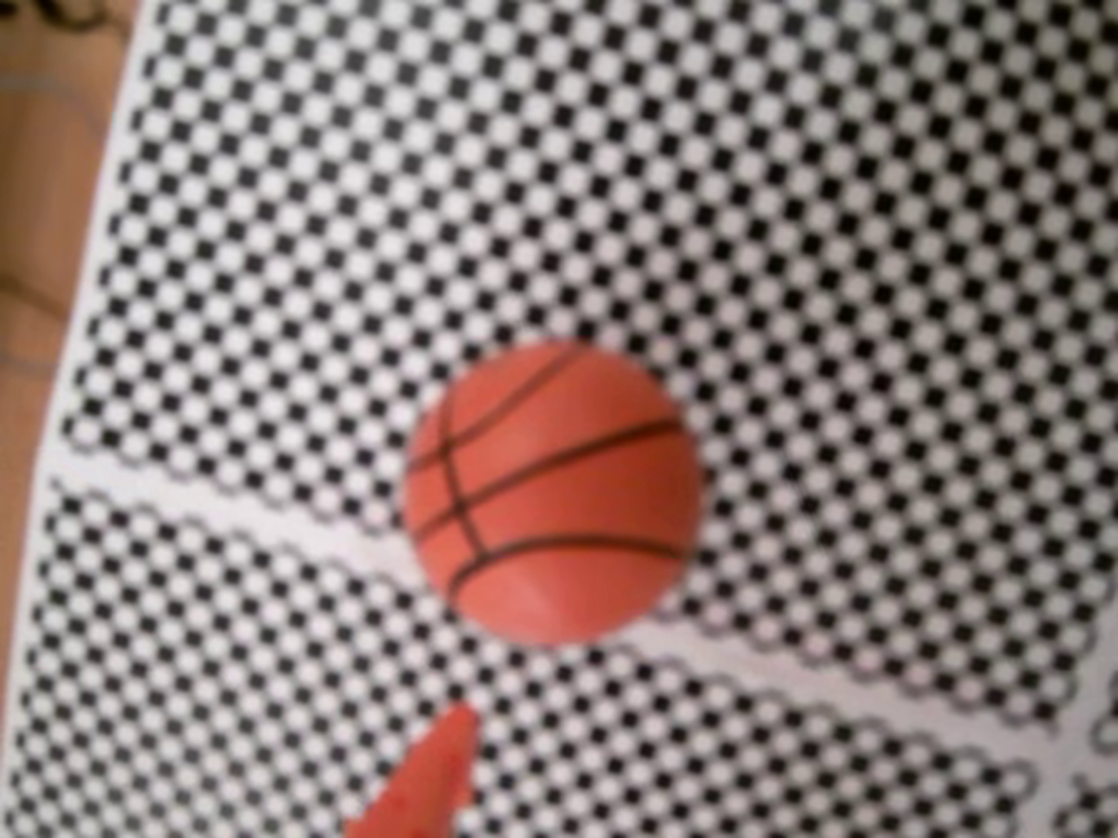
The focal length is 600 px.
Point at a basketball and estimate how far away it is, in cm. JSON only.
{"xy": [558, 491], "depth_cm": 9.3}
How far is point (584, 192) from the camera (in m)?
0.144
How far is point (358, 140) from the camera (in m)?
0.144
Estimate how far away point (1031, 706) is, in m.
0.155
